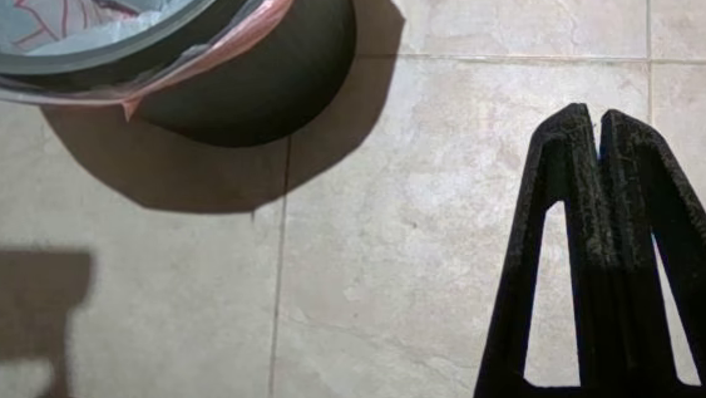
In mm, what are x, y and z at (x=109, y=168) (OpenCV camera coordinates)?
(-202, -27, 752)

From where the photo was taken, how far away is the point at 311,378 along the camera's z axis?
68.0cm

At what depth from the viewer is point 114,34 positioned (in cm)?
45.6

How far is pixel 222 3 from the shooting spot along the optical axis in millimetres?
454

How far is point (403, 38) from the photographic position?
0.705m

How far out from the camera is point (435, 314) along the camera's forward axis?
665 mm

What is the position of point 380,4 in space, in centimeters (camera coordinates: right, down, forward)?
(2.5, -17.0, 71.3)

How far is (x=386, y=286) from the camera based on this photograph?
67.8 centimetres

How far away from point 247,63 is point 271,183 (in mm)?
190

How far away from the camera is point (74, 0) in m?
0.571

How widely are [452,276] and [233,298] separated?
181 millimetres

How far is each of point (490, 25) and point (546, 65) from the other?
2.36 inches

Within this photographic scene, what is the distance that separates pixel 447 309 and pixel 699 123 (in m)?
0.262

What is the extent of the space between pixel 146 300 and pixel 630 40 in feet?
1.510

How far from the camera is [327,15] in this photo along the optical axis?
1.977ft

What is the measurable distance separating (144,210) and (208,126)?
12.5cm

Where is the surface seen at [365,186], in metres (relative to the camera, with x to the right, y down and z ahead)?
(0.013, -0.011, 0.696)

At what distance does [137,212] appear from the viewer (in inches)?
29.04

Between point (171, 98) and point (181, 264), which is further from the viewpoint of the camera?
point (181, 264)
